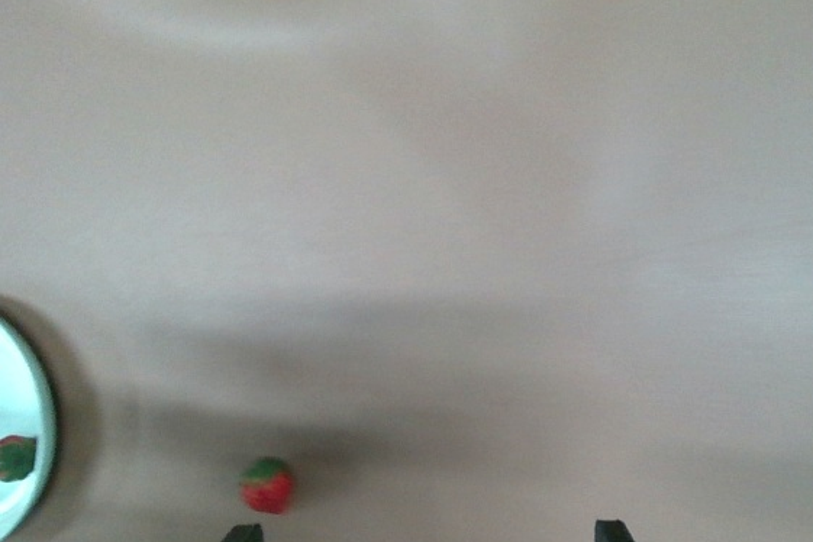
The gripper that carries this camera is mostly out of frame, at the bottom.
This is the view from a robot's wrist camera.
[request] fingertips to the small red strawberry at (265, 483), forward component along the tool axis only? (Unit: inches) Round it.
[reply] About 7 inches.
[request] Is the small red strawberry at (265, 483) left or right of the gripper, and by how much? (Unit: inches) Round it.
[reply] Left by 5 inches.
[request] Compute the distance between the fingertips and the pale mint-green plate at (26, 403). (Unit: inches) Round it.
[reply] About 15 inches.
